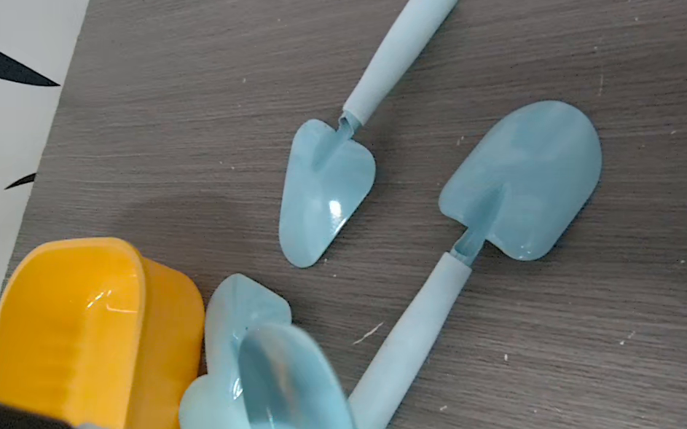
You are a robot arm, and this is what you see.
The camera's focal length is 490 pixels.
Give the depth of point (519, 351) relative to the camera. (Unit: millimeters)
That's 246 millimeters.
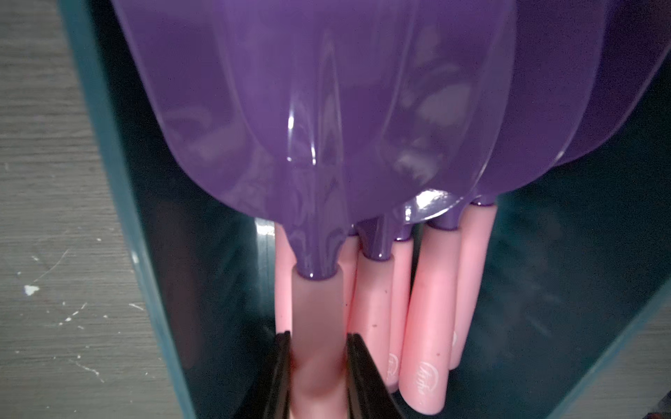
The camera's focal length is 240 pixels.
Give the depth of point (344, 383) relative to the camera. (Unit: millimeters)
That's 79 millimeters.
